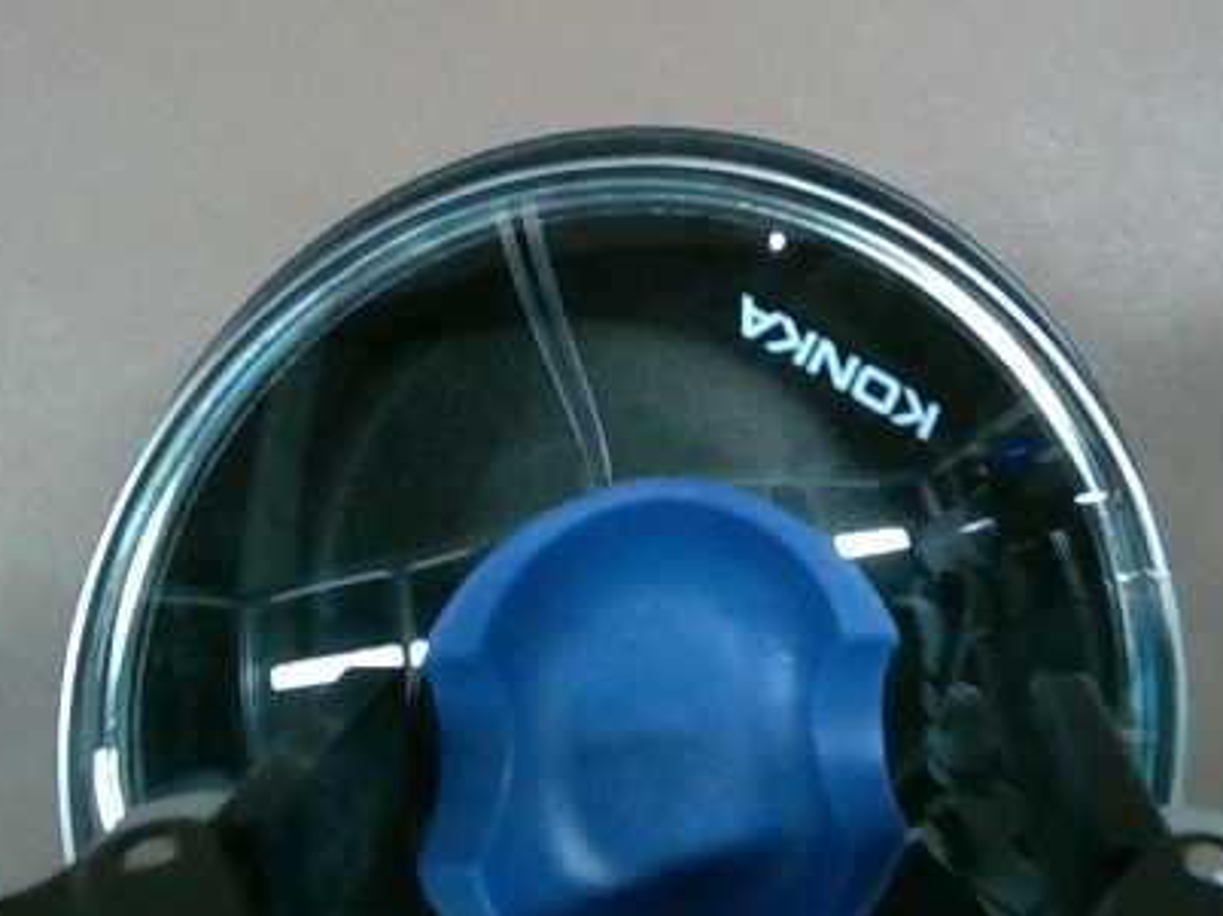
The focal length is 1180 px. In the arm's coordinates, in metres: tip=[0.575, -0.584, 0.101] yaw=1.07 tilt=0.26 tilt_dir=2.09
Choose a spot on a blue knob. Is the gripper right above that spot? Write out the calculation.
Blue knob: at (661, 734)
Spot straight below the gripper: (717, 751)
Gap right in the picture ~ -0.008 m
Gap up in the picture ~ 0.009 m
Picture right, in the arm's axes = (cos(yaw), sin(yaw)) = (cos(1.07), sin(1.07)) = (0.480, 0.877)
Picture up, in the arm's axes = (-sin(yaw), cos(yaw)) = (-0.877, 0.480)
Move = gap right * picture right + gap up * picture up = -0.008 * (0.480, 0.877) + 0.009 * (-0.877, 0.480) = (-0.012, -0.003) m
New position = tip + move = (0.575, -0.584) + (-0.012, -0.003) = (0.563, -0.587) m
Distance to move = sqrt((-0.012)**2 + (-0.003)**2) = 0.012 m
Lined up (within 0.02 m)? 0.012 < 0.02, so yes
